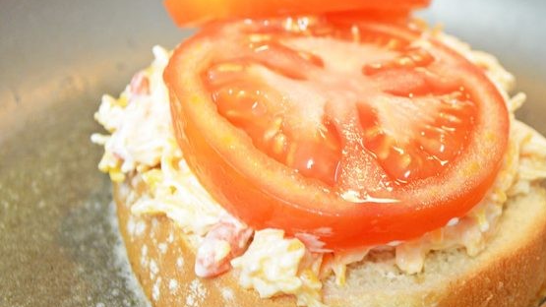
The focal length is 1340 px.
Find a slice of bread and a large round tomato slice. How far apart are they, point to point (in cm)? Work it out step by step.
Slice of bread: at (357, 306), depth ≈ 29.6 cm
Large round tomato slice: at (336, 125), depth ≈ 29.8 cm
Offset in the image plane ≈ 4.0 cm
Depth offset = 29.8 - 29.6 = 0.2 cm
Distance = √(offset in the image plane² + depth offset²) = √(4.0² + 0.2²) = 4.0 cm
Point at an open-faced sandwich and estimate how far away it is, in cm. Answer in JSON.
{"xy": [328, 183], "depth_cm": 28.8}
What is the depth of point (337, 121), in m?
0.300
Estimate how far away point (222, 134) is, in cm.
29.2
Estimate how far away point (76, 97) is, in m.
0.376
